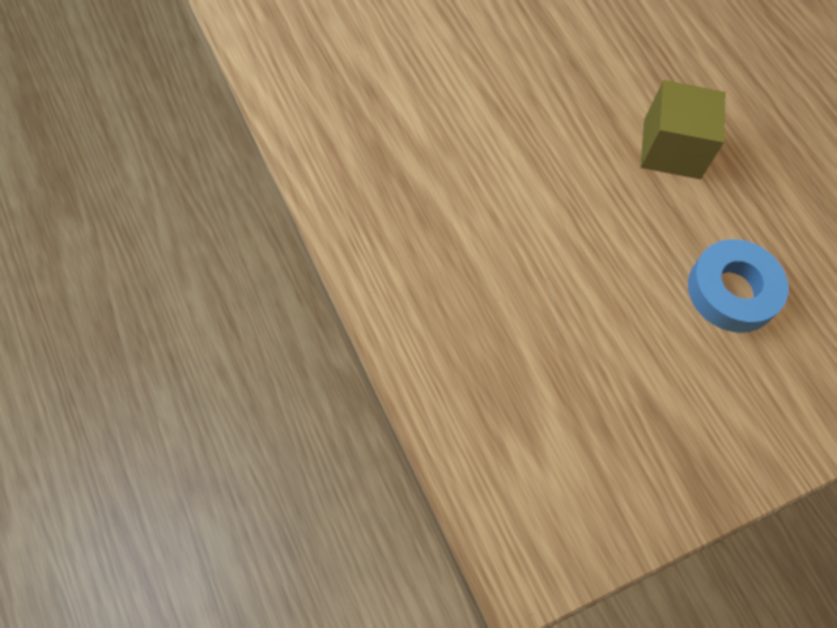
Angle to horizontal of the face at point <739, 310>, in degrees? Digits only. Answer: 0
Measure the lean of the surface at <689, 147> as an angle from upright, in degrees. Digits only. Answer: 0
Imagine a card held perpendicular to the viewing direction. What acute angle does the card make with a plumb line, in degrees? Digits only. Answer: 63
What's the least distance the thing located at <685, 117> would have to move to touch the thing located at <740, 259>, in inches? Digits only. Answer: 2.6
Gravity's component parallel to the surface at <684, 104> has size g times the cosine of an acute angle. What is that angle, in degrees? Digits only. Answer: 90
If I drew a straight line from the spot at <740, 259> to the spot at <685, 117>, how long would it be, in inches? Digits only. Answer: 4.6
